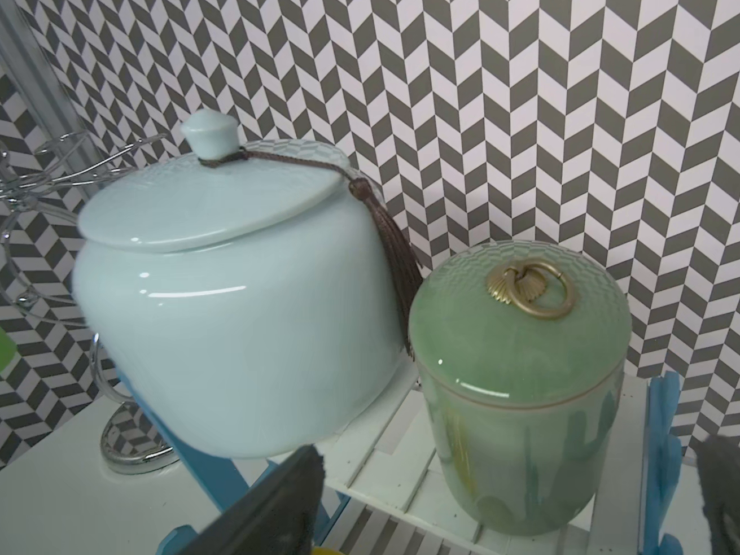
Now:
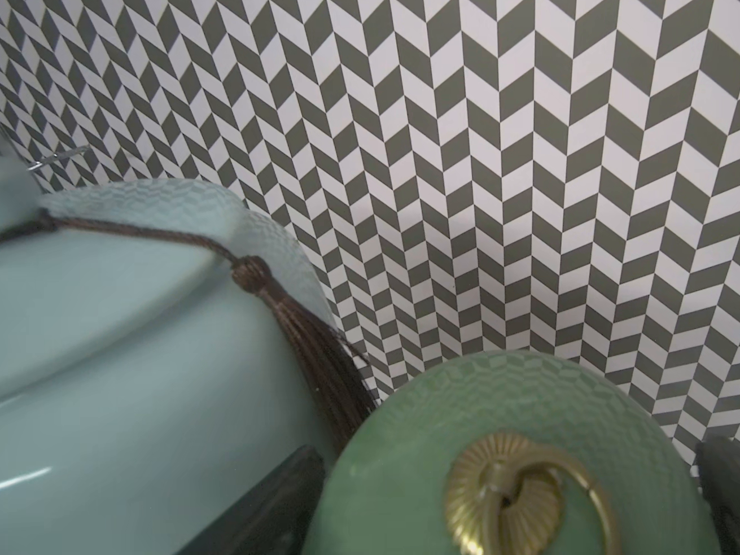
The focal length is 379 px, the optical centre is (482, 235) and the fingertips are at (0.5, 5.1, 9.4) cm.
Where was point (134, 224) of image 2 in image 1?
[293, 157]
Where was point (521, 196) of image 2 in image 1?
[526, 174]
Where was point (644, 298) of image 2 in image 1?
[629, 262]
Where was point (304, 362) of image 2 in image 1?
[386, 248]
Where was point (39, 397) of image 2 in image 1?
[246, 244]
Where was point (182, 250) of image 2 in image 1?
[323, 172]
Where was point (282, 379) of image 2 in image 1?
[375, 256]
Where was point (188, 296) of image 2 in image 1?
[327, 198]
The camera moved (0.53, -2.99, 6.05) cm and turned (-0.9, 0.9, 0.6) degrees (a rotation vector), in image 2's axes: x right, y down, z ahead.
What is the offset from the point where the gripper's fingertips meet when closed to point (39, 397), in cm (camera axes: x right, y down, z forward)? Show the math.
Match in image 1: (246, 244)
Lens distortion: small
Corrected for the turn = (246, 244) rotated by (0.9, -0.9, -0.6) degrees = (238, 241)
Shift in x = 238 - 39 = 199 px
Pixels from centre = 238 - 482 = -244 px
Depth = (focal length * move right - pixels from centre * move ahead) / shift = (379 * 0.53 - (-244) * 6.05) / 199 = (200.87 - (-1476.2)) / 199 = 1677.07 / 199 = 8.4 cm
Right of the camera ≈ -9.9 cm
Down from the camera ≈ 3.3 cm
Offset = (right, down, depth) - fingertips = (-9.9, 3.3, 8.4) - (0.5, 5.1, 9.4) = (-10.4, -1.8, -1.0) cm
Between the fingers? no
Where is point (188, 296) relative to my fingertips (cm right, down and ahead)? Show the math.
Match in image 1: (327, 198)
Lens distortion: small
Corrected for the turn = (327, 198) rotated by (0.9, -0.9, -0.6) degrees = (319, 193)
Shift in x = 319 - 188 = 131 px
Pixels from centre = 319 - 482 = -163 px
Depth = (focal length * move right - pixels from centre * move ahead) / shift = (379 * 0.53 - (-163) * 6.05) / 131 = (200.87 - (-986.15)) / 131 = 1187.02 / 131 = 9.1 cm
Right of the camera = (x - centre x) * depth / focal length = (188 - 482) * 9.1 / 379 = -7.1 cm
Down from the camera = (y - centre y) * depth / focal length = (296 - 235) * 9.1 / 379 = 1.5 cm
Offset = (right, down, depth) - fingertips = (-7.1, 1.5, 9.1) - (0.5, 5.1, 9.4) = (-7.6, -3.6, -0.3) cm
Between the fingers? no
